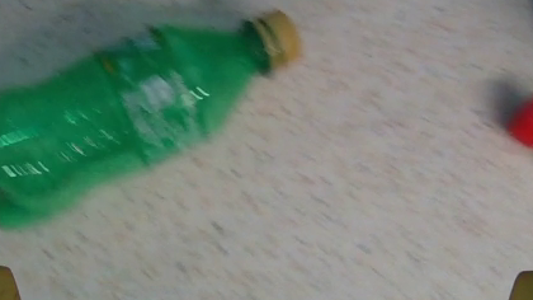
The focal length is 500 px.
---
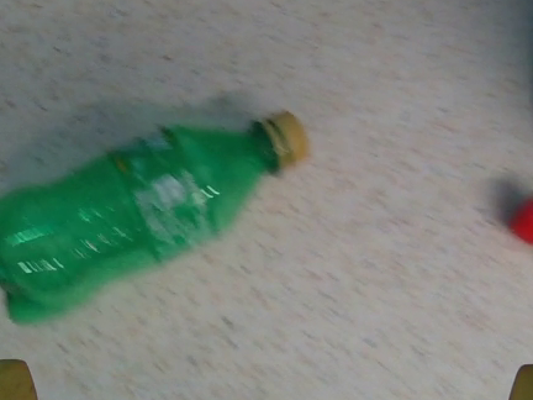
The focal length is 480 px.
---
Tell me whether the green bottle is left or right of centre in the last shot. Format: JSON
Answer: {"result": "left"}
